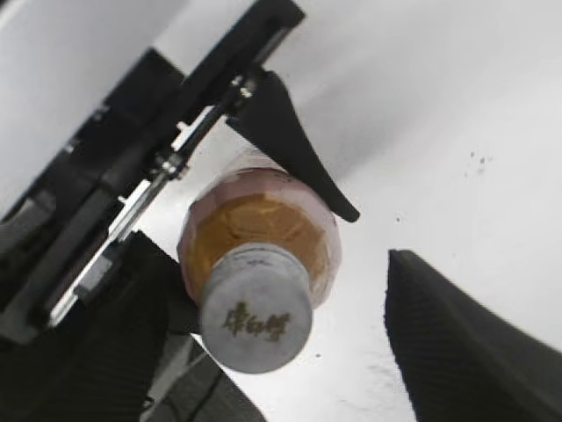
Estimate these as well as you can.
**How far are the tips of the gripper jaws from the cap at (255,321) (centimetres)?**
That's about 1.4 centimetres.

